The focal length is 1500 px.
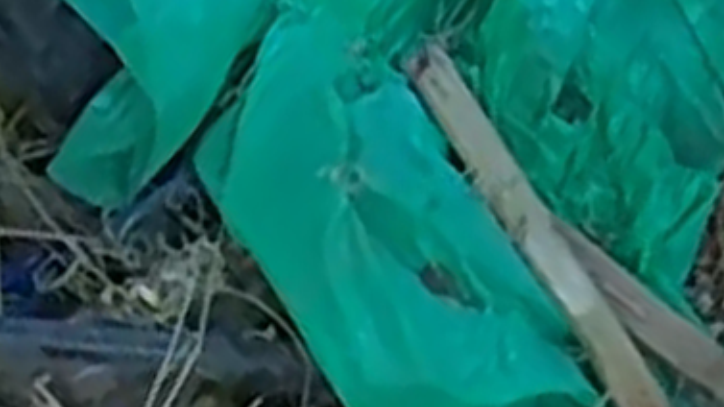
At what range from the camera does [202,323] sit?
641 mm

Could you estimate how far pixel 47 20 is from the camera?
716 millimetres

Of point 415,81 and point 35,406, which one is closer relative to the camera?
point 35,406

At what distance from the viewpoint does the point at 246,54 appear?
703 millimetres

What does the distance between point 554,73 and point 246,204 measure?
157mm

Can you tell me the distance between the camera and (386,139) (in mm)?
656

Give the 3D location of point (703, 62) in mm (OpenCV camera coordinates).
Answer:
(174, -72, 752)

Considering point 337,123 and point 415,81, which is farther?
point 415,81

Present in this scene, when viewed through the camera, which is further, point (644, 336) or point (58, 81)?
point (58, 81)

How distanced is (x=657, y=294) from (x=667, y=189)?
5.0cm

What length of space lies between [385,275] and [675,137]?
200 mm

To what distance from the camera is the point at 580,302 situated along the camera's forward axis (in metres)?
0.659

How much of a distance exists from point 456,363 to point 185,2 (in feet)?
0.654

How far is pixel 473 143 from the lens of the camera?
0.687 metres

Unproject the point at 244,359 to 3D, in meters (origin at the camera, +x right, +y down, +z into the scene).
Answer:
(-0.049, 0.067, 0.648)

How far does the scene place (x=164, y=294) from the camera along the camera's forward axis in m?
0.664

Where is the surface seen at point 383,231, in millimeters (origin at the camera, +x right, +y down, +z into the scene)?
(9, 12, 635)

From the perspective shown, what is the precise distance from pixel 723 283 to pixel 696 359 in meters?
0.117

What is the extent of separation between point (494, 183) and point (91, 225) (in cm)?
18.9

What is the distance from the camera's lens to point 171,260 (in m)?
0.672

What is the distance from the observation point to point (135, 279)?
66.9 centimetres
